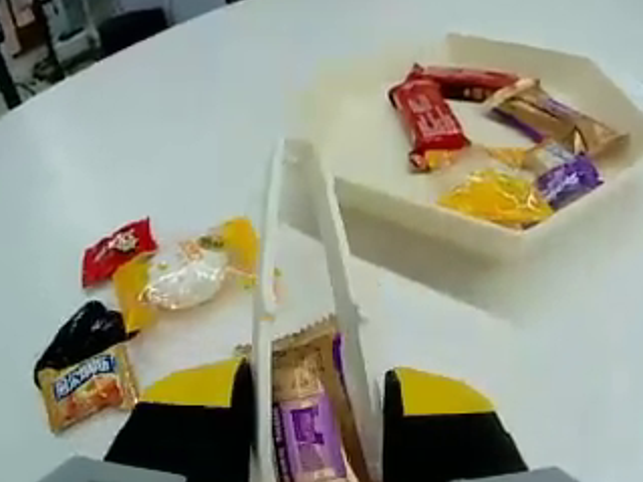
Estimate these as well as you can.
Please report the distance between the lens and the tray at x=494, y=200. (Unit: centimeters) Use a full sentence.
Seen from the camera, the tray at x=494, y=200 lies at a depth of 16.0 centimeters.
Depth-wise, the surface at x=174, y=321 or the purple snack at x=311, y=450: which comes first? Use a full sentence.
Of the two, the surface at x=174, y=321 and the purple snack at x=311, y=450, the one nearest the camera is the purple snack at x=311, y=450.
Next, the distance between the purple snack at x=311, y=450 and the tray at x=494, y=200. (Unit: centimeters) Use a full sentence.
Measured in 3D, the distance from the purple snack at x=311, y=450 to the tray at x=494, y=200 is 11.4 centimeters.
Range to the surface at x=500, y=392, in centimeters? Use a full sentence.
Looking through the camera, the surface at x=500, y=392 is about 13.1 centimeters away.
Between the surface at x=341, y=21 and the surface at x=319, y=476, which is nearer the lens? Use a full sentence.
In the comparison between the surface at x=319, y=476 and the surface at x=341, y=21, the closer to the camera is the surface at x=319, y=476.
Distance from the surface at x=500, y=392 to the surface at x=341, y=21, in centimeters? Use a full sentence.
The segment joining the surface at x=341, y=21 and the surface at x=500, y=392 has a length of 47.2 centimeters.
